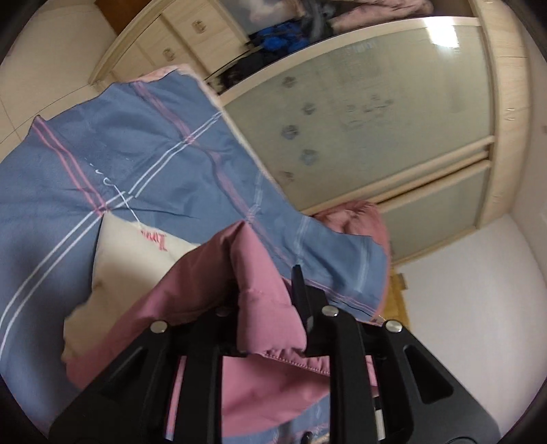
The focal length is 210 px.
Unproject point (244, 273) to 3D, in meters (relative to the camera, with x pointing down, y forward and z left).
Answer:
(0.022, 0.080, 0.012)

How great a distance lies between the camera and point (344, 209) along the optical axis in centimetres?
110.3

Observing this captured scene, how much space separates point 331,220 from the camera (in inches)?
41.48

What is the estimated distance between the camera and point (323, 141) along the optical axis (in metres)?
0.926

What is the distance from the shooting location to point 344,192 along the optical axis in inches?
44.52

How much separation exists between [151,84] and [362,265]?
99.0cm

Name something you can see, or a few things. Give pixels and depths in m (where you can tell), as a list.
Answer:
- wardrobe (376,113): 0.797 m
- bed cover (137,154): 0.315 m
- pillow (137,253): 0.232 m
- padded garment (246,273)
- padded mauve-pink fabric jacket (263,273)

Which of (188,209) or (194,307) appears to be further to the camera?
(188,209)

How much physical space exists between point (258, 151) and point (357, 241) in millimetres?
624

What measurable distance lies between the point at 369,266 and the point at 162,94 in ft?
3.211

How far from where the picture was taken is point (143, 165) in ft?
1.059

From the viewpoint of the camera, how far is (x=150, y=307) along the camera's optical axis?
0.087 m

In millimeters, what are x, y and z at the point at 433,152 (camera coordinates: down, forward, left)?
(-369, 892, -897)

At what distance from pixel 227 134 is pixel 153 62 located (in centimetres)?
61.0

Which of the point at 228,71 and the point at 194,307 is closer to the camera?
the point at 194,307

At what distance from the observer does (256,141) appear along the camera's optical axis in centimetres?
93.0

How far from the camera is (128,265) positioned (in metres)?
0.211

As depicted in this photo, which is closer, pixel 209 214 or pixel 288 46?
pixel 209 214
